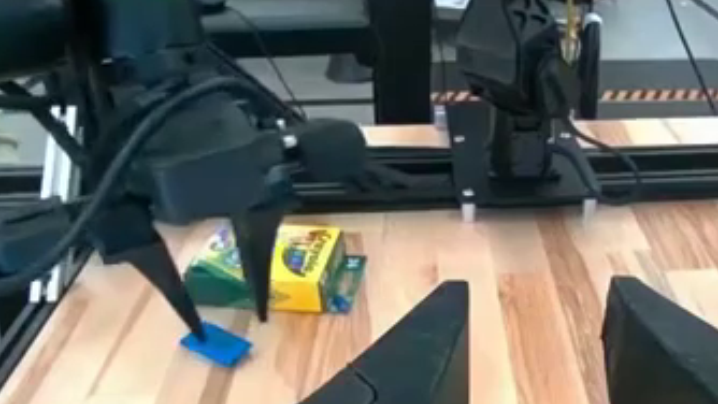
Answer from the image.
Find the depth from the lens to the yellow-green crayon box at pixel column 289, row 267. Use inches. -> Maybe 20.2 in.
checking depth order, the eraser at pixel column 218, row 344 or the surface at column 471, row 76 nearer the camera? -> The eraser at pixel column 218, row 344, I think.
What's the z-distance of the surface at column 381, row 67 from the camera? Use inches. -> 38.3 in.
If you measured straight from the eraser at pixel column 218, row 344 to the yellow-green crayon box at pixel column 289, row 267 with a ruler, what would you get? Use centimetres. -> Around 7.1 cm, point to point.
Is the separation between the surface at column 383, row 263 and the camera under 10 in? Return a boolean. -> False
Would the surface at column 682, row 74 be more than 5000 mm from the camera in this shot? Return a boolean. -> False
